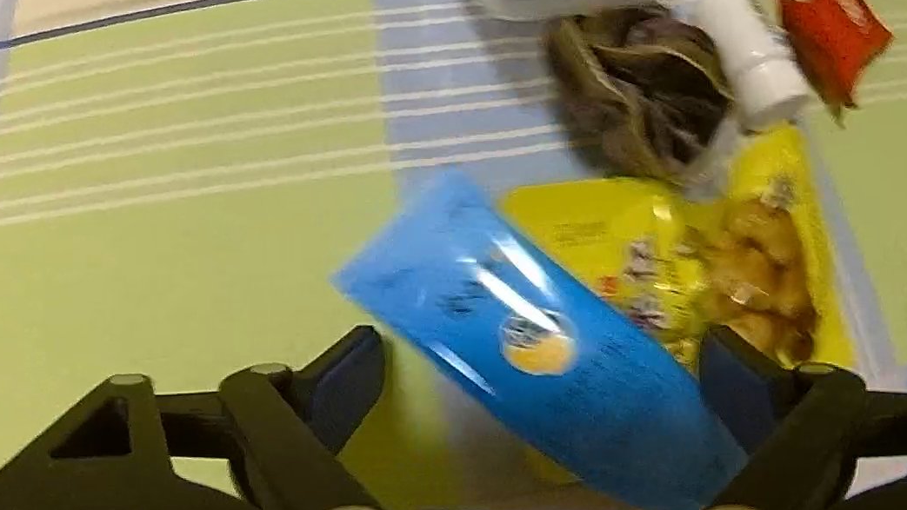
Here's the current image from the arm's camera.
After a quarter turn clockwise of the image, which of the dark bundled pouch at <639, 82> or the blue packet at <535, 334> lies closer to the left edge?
The blue packet
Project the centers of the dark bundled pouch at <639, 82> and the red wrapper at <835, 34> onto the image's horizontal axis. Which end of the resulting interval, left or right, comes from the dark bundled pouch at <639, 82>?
Left
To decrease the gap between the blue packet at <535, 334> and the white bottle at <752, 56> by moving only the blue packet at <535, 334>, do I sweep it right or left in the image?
Right
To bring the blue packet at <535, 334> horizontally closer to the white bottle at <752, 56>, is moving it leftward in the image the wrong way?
Yes
